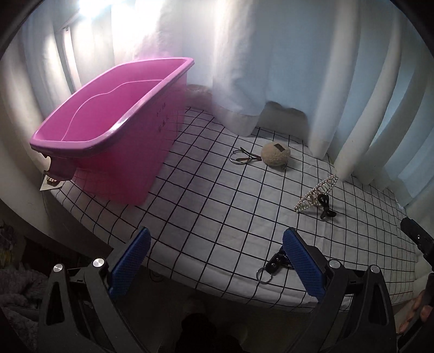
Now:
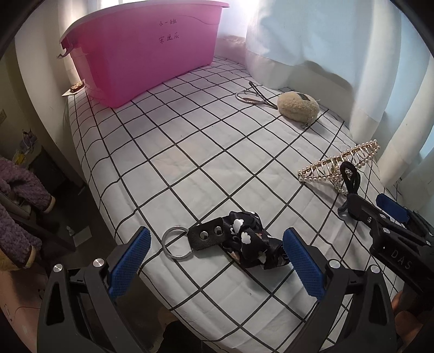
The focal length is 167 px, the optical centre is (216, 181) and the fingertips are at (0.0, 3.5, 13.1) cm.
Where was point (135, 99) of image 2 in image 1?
[153, 190]
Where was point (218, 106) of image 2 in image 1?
[225, 176]
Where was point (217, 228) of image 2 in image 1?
[277, 258]
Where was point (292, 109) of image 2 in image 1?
[276, 161]
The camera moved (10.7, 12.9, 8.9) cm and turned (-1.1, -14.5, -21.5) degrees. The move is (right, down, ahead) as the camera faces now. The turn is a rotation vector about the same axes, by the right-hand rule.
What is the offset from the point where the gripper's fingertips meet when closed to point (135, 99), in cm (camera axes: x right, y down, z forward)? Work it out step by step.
In image 1: (153, 190)
Lens distortion: too large to triangulate
Estimated depth ≈ 25.4 cm
Right of the camera ≈ -15.0 cm
Down from the camera ≈ -15.1 cm
From the fingertips = (right, down, depth) - fingertips = (-15.0, -15.1, 25.4) - (0.0, 3.5, 13.1) = (-15.0, -18.6, 12.3) cm
Between the fingers? no
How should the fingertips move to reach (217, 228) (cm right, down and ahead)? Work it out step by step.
In image 1: (277, 258)
Lens distortion: too large to triangulate
Estimated depth ≈ 13.7 cm
Right of the camera = (x - centre x) * depth / focal length = (217 - 216) * 13.7 / 167 = 0.1 cm
Down from the camera = (y - centre y) * depth / focal length = (228 - 181) * 13.7 / 167 = 3.9 cm
From the fingertips = (right, down, depth) - fingertips = (0.1, 3.9, 13.7) - (0.0, 3.5, 13.1) = (0.1, 0.4, 0.6) cm
Between the fingers? maybe
